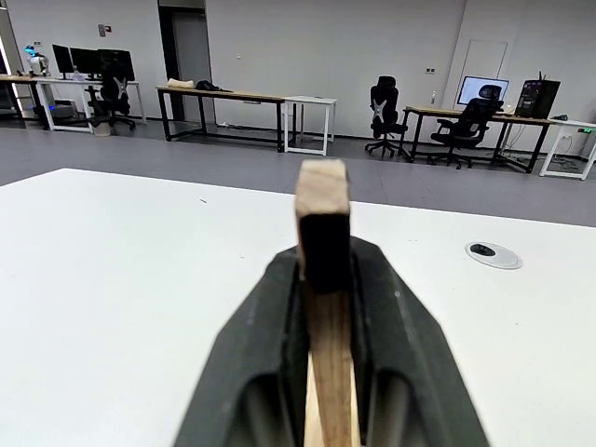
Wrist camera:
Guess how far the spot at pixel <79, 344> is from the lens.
18.2 centimeters
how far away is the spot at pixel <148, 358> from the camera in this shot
17.7 centimeters
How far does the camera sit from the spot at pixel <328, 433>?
10.1 centimeters
